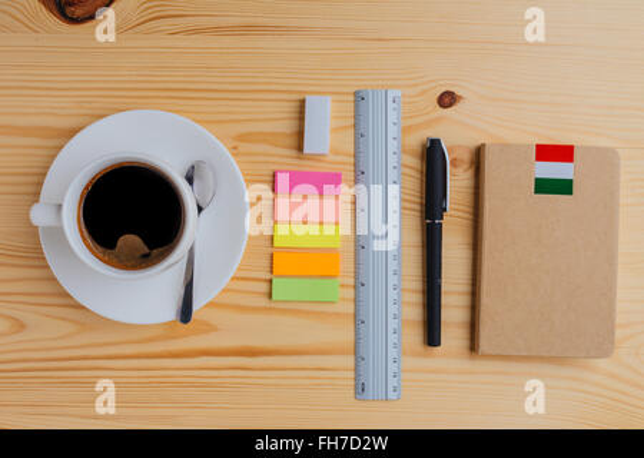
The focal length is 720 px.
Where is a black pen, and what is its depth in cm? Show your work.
Location: (435, 231)
Edge pixels: (432, 345), (437, 139)
Span in the image = sqrt((437 - 432)^2 + (345 - 139)^2) = 206 px
Real span ≈ 14.3 cm
Distance from the camera = focal length * real span / span in the image = 720 * 14.3 / 206 = 50.0 cm
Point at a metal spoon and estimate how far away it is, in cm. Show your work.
Location: (202, 201)
Edge pixels: (185, 324), (203, 162)
Span in the image = sqrt((203 - 185)^2 + (324 - 162)^2) = 163 px
Real span ≈ 10.5 cm
Distance from the camera = focal length * real span / span in the image = 720 * 10.5 / 163 = 46.4 cm
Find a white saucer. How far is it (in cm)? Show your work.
Location: (211, 222)
Edge pixels: (140, 322), (162, 112)
Span in the image = sqrt((162 - 140)^2 + (322 - 112)^2) = 211 px
Real span ≈ 13.8 cm
Distance from the camera = focal length * real span / span in the image = 720 * 13.8 / 211 = 47.1 cm
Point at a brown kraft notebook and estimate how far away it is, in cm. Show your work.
Location: (547, 251)
Edge pixels: (544, 355), (550, 145)
Span in the image = sqrt((550 - 544)^2 + (355 - 145)^2) = 210 px
Real span ≈ 14.6 cm
Distance from the camera = focal length * real span / span in the image = 720 * 14.6 / 210 = 50.1 cm
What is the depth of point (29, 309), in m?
0.501
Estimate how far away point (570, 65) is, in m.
0.513
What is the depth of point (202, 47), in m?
0.504
